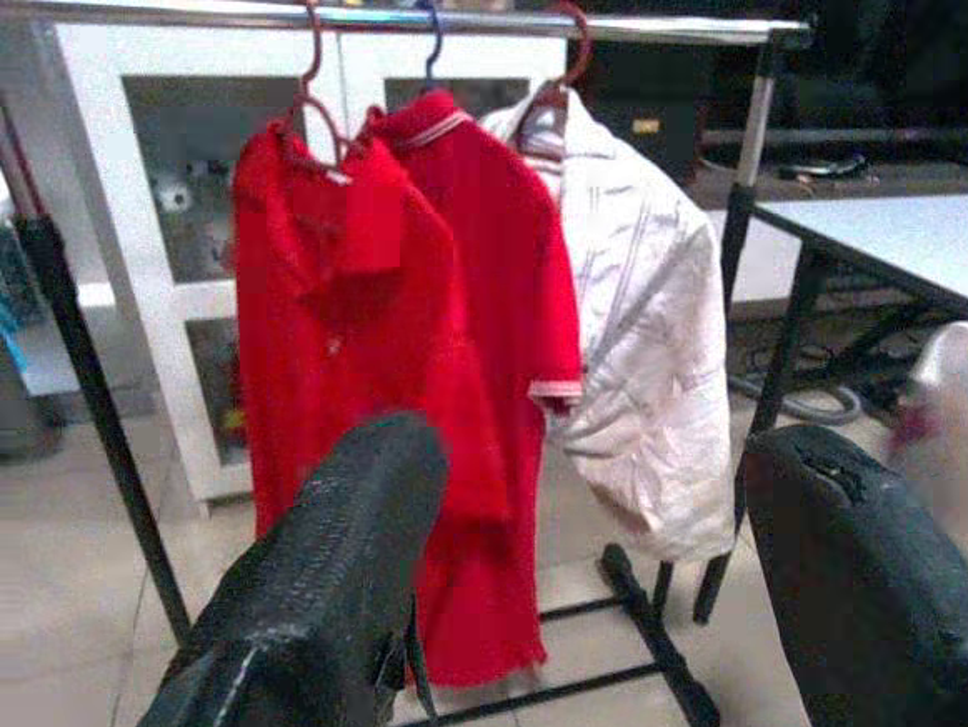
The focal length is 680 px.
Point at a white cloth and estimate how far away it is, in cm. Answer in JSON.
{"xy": [645, 437], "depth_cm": 69.7}
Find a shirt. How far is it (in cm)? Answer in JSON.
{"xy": [354, 332], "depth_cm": 59.6}
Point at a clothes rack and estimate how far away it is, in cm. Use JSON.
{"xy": [768, 34], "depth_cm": 62.7}
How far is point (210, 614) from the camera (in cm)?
6.2
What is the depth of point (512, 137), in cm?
62.2
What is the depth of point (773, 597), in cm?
9.3
